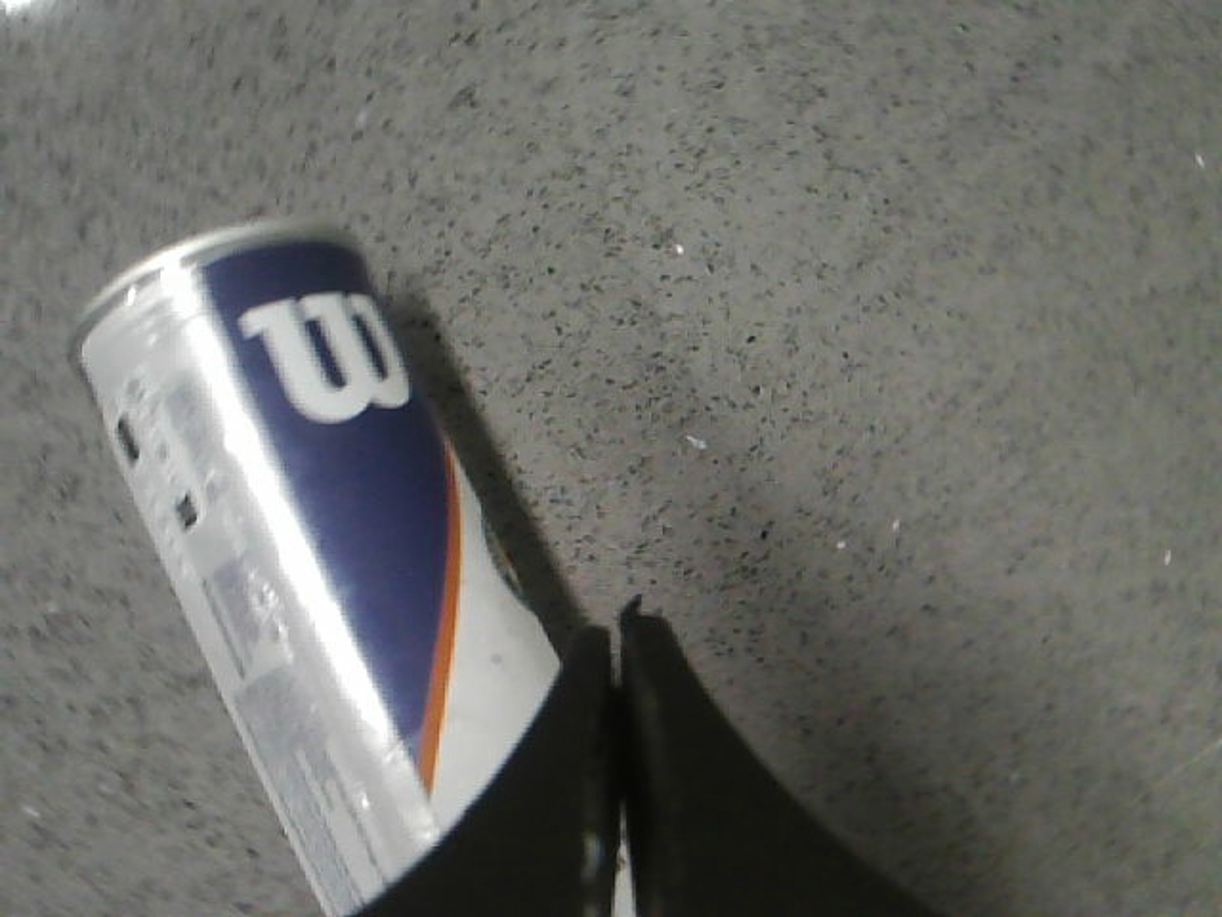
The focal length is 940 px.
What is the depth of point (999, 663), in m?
0.278
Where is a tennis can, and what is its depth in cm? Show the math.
Position in the image: (308, 554)
Endpoints: (186, 616), (467, 479)
Size in pixels = √((467 - 186)² + (616 - 479)²) = 313 px
True size ≈ 6.6 cm
Distance = focal length · true size / size in pixels = 940 · 6.6 / 313 = 19.8 cm
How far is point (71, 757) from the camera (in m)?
0.261
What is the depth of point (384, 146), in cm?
29.3
